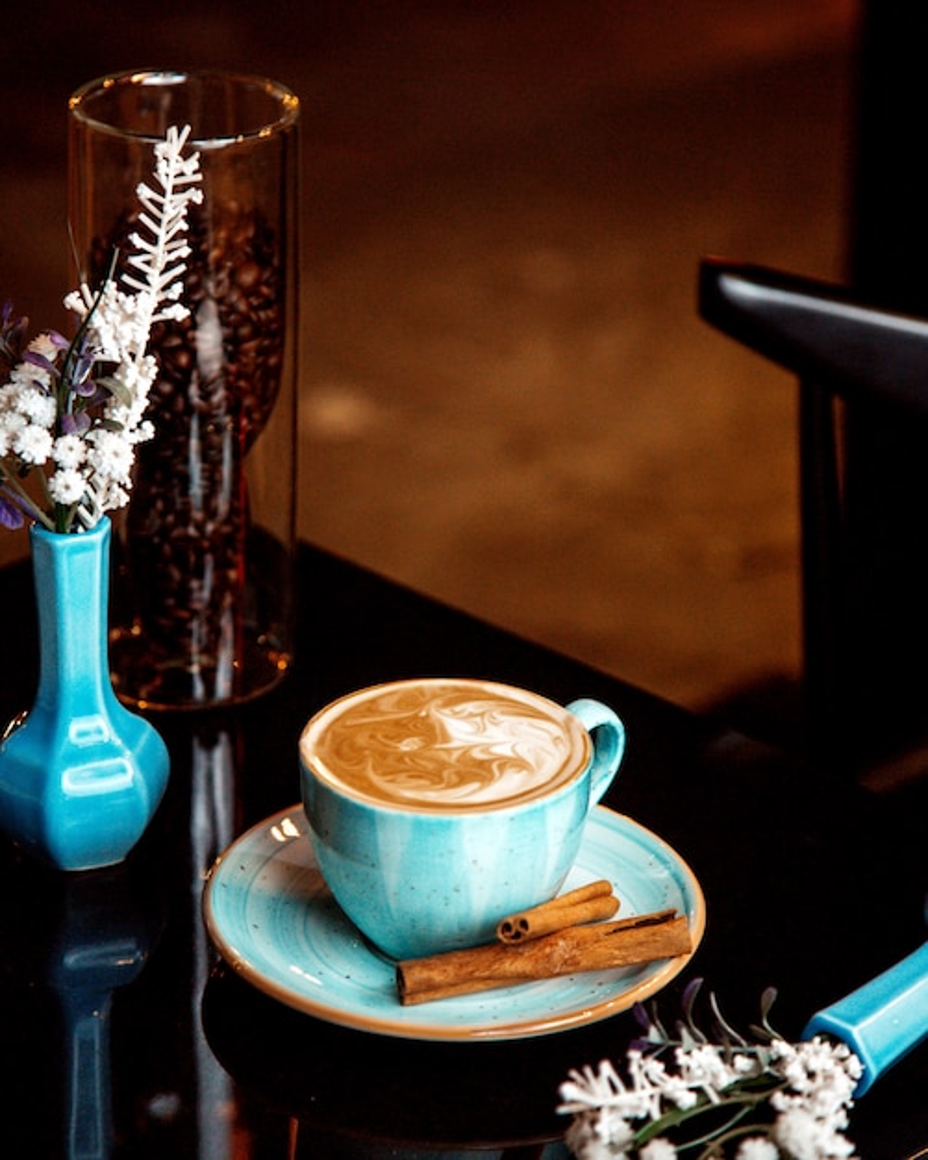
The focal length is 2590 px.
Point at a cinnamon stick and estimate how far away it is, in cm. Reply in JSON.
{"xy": [545, 958], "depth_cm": 79.1}
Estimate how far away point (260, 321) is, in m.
0.996
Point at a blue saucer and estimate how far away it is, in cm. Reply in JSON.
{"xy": [363, 986], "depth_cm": 79.3}
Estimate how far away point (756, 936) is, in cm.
85.2
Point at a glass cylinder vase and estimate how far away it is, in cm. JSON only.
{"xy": [202, 384], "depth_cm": 98.6}
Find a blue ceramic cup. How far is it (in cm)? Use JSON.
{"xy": [449, 805], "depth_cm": 78.7}
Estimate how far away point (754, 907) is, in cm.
87.0
